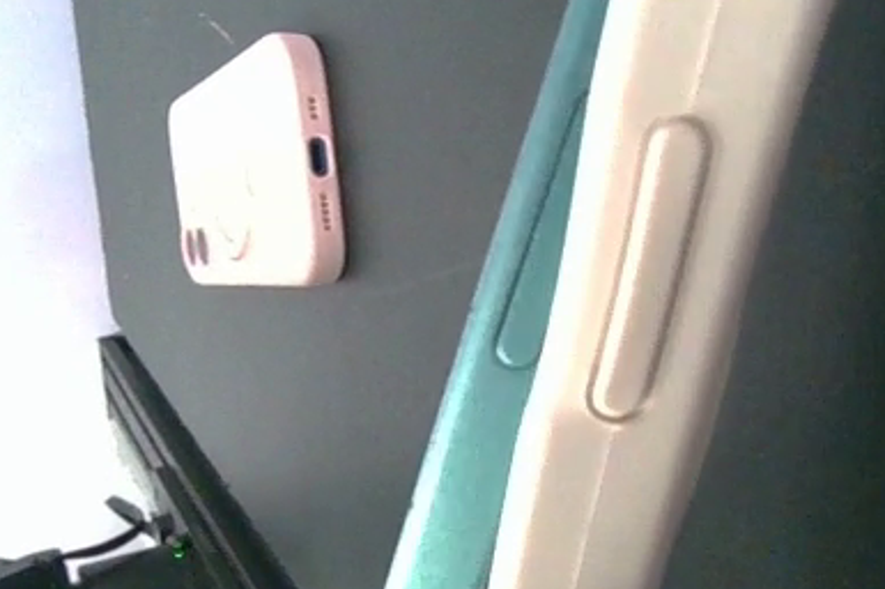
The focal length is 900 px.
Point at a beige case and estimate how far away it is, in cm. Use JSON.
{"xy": [256, 166], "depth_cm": 29.1}
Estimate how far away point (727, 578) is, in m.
0.16
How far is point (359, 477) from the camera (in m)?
0.30
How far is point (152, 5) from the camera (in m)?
0.41
